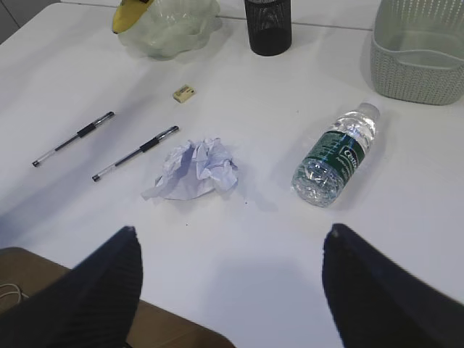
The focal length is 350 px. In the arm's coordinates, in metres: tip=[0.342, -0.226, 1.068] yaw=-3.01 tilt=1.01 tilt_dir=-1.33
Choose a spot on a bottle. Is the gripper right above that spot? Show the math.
Bottle: at (324, 172)
Going straight down, the gripper lands at: (273, 339)
Gap right in the image ≈ 0.076 m
Gap up in the image ≈ 0.170 m
Image right, in the arm's axes = (cos(yaw), sin(yaw)) = (cos(-3.01), sin(-3.01)) = (-0.991, -0.131)
Image up, in the arm's axes = (-sin(yaw), cos(yaw)) = (0.131, -0.991)
Move = gap right × image right + gap up × image up = 0.076 × (-0.991, -0.131) + 0.170 × (0.131, -0.991) = (-0.053, -0.178) m
Goal = tip + move = (0.342, -0.226) + (-0.053, -0.178) = (0.289, -0.404) m
Distance to move = √((-0.053)² + (-0.178)²) = 0.186 m
Lined up (within 0.02 m)? 0.186 ≥ 0.02, so no
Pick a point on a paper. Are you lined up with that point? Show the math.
Paper: at (197, 168)
Going straight down, the gripper lands at: (273, 339)
Gap right in the image ≈ -0.076 m
Gap up in the image ≈ 0.184 m
Image right, in the arm's axes = (cos(yaw), sin(yaw)) = (cos(-3.01), sin(-3.01)) = (-0.991, -0.131)
Image up, in the arm's axes = (-sin(yaw), cos(yaw)) = (0.131, -0.991)
Move = gap right × image right + gap up × image up = -0.076 × (-0.991, -0.131) + 0.184 × (0.131, -0.991) = (0.099, -0.172) m
Goal = tip + move = (0.342, -0.226) + (0.099, -0.172) = (0.441, -0.398) m
Distance to move = √(0.099² + (-0.172)²) = 0.198 m
Lined up (within 0.02 m)? 0.198 ≥ 0.02, so no
